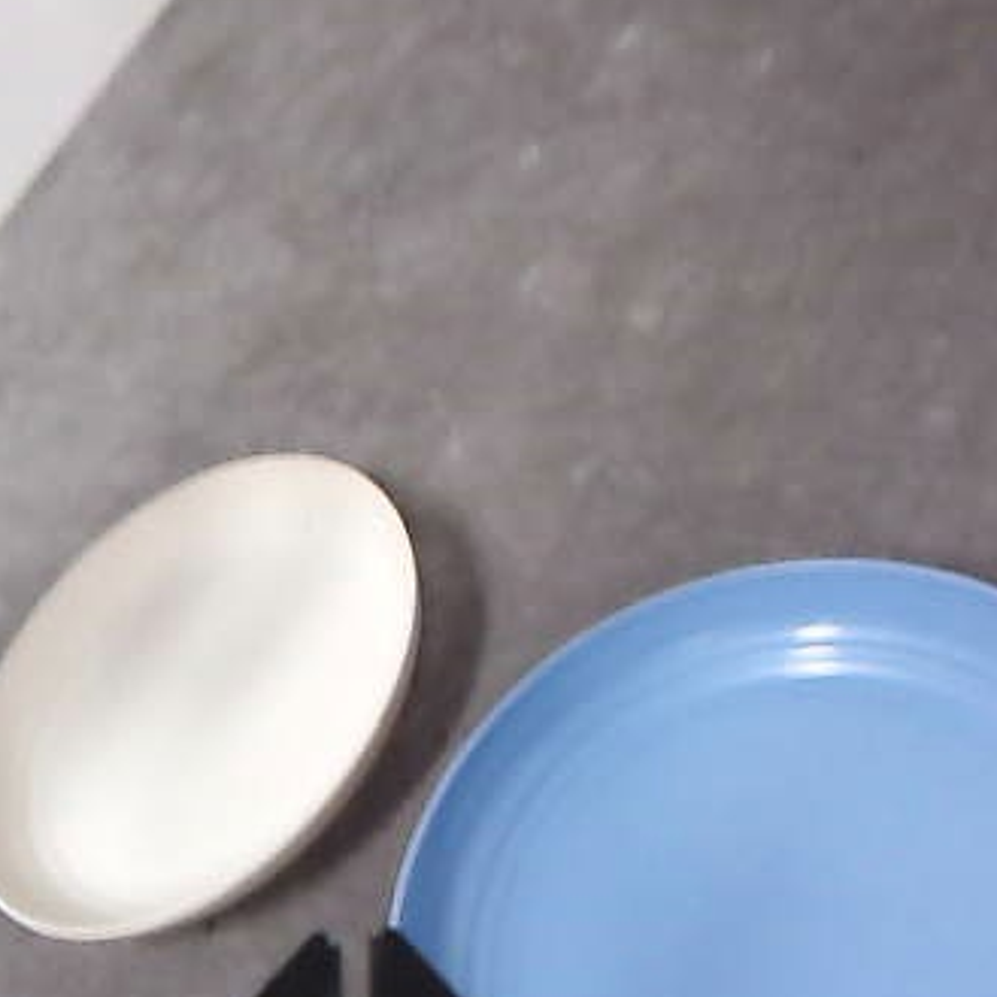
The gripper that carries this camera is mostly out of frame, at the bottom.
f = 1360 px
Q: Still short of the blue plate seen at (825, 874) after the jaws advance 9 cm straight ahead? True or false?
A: true
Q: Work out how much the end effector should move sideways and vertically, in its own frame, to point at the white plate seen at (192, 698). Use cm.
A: 6 cm left; 13 cm down
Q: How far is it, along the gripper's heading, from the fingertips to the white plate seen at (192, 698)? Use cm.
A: 36 cm
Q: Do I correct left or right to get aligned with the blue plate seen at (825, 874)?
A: right
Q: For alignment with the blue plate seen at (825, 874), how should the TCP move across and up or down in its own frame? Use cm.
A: 12 cm right; 10 cm down
